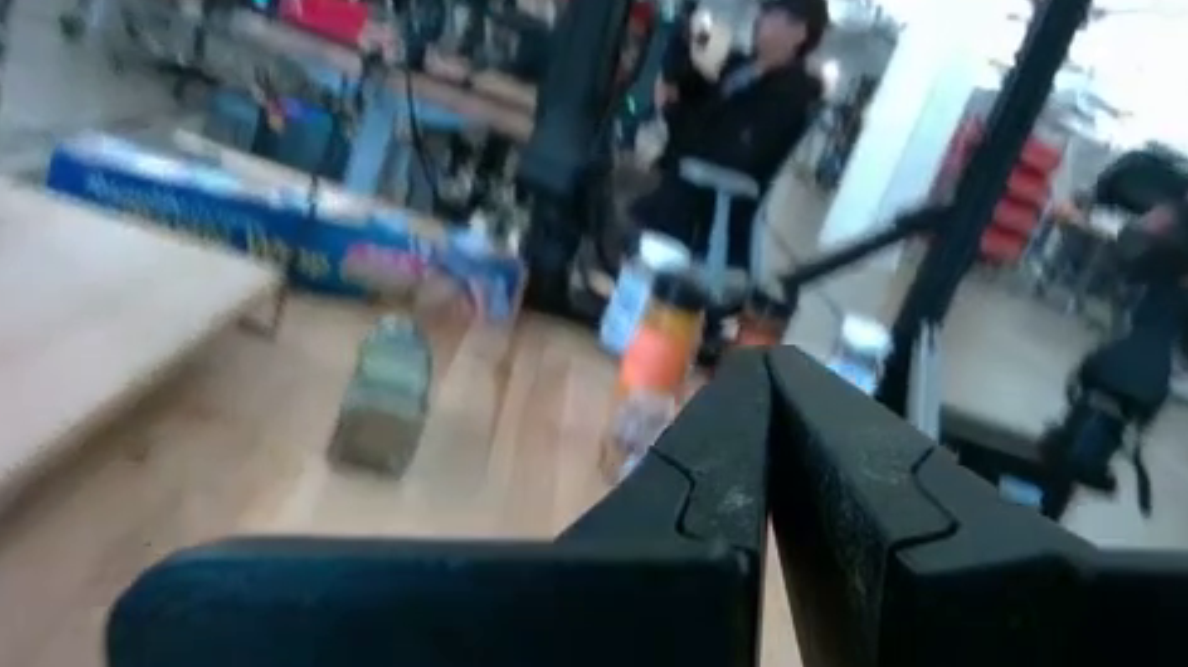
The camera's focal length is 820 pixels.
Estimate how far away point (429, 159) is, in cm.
240.0
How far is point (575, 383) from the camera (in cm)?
64.1
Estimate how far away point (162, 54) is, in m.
3.52
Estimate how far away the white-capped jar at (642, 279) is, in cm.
75.2
